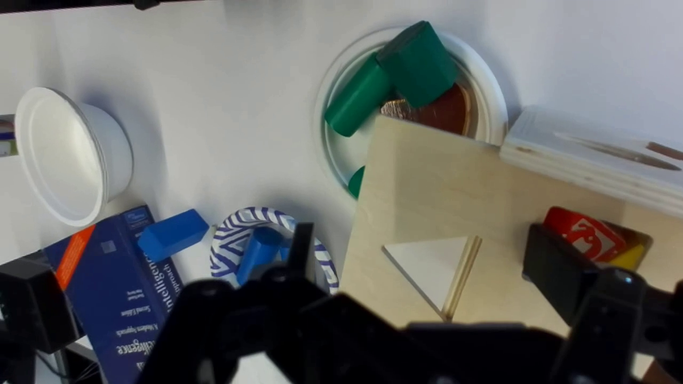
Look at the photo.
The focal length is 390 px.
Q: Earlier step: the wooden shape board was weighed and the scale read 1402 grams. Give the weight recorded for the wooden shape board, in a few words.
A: 1402 grams
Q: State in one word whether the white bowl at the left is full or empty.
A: Empty
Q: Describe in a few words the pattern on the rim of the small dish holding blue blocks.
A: Blue and white stripes
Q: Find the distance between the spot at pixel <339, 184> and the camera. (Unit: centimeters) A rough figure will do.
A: Looks like 34cm.
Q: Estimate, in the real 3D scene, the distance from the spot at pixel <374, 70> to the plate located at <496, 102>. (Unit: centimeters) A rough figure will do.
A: They're about 8cm apart.
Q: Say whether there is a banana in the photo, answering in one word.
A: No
